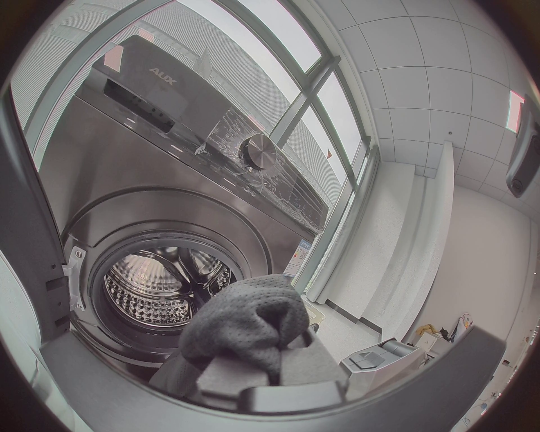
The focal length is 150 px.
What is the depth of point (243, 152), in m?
0.21
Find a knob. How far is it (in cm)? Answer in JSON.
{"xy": [257, 149], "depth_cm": 21.9}
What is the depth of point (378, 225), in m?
2.02
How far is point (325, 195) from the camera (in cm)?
185.4
